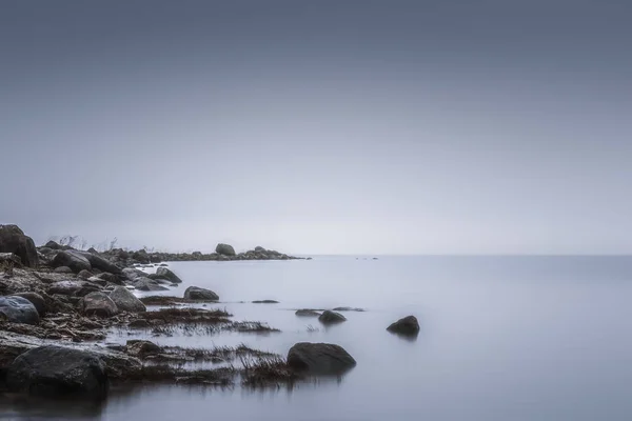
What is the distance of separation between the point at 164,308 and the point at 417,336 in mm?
14137

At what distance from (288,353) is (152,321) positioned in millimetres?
9568

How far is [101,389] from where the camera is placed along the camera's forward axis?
12734mm

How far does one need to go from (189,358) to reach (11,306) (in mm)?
5848

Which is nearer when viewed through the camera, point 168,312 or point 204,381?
point 204,381

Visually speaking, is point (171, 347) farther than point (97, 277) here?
No

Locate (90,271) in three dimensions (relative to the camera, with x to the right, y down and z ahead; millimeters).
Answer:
(-17071, 4576, 39125)

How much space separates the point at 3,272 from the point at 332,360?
15708mm

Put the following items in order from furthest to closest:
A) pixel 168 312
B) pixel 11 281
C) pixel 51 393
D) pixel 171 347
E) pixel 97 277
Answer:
1. pixel 97 277
2. pixel 168 312
3. pixel 11 281
4. pixel 171 347
5. pixel 51 393

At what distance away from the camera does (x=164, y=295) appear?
131ft

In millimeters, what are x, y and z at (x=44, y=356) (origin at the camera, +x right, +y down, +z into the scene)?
(-6441, 3464, 12297)

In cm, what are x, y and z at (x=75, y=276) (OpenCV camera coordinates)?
(-1532, 419, 3297)

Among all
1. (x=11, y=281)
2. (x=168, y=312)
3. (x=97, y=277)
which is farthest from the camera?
(x=97, y=277)

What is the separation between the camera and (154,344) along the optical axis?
1723 centimetres

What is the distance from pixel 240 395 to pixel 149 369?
2857 mm

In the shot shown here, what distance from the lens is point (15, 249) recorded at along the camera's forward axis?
30969 mm

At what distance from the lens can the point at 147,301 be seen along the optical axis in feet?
112

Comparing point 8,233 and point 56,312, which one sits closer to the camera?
point 56,312

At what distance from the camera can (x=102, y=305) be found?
23219 millimetres

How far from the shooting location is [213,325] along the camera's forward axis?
25750 millimetres

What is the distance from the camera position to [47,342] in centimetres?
1435

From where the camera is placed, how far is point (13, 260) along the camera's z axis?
2634cm

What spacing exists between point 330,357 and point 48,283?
16.4m
